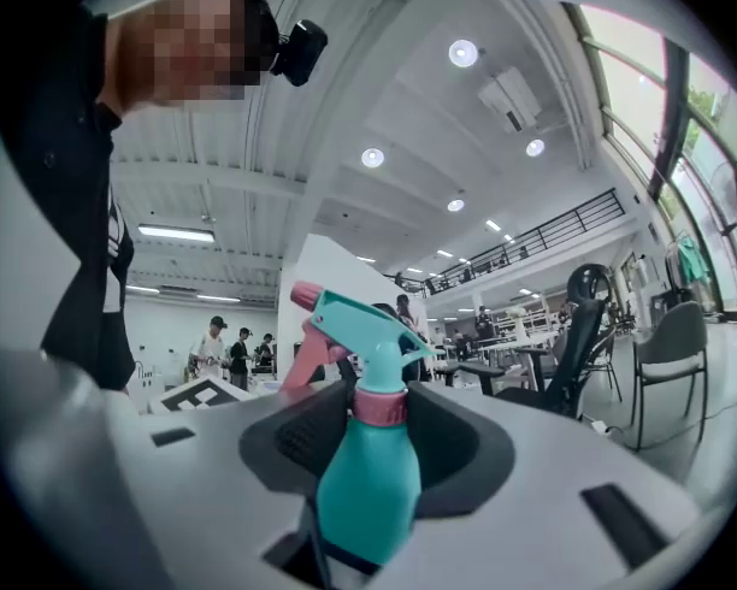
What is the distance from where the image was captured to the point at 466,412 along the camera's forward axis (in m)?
0.062

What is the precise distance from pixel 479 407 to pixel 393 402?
0.162ft

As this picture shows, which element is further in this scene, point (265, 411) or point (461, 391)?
point (461, 391)

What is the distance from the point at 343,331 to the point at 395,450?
0.082m

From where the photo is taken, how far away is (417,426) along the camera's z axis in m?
0.090

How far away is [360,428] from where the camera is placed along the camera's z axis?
0.099 m

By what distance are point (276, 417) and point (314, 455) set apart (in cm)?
3.4

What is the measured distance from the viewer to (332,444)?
0.087 m

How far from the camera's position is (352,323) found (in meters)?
0.109

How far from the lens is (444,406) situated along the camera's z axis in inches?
2.82

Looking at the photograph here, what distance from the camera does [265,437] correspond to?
0.048 m

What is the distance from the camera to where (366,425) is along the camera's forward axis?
0.097 meters

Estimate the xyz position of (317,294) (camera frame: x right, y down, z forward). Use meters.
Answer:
(-0.035, 0.000, 0.121)

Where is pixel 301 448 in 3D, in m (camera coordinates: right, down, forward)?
(-0.029, 0.066, 0.063)
